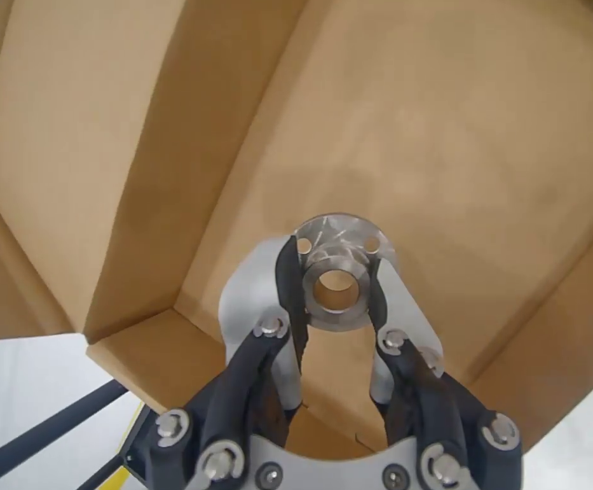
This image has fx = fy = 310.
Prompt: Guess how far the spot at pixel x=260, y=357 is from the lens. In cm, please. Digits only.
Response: 8.7

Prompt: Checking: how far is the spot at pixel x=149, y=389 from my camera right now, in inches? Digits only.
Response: 6.1

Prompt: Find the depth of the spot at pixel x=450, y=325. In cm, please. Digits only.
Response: 17.3

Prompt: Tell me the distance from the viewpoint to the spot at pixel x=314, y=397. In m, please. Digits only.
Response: 0.205

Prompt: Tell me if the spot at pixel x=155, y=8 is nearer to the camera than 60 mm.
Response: No.

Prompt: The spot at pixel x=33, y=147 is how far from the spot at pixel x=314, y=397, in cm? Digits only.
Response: 23.7

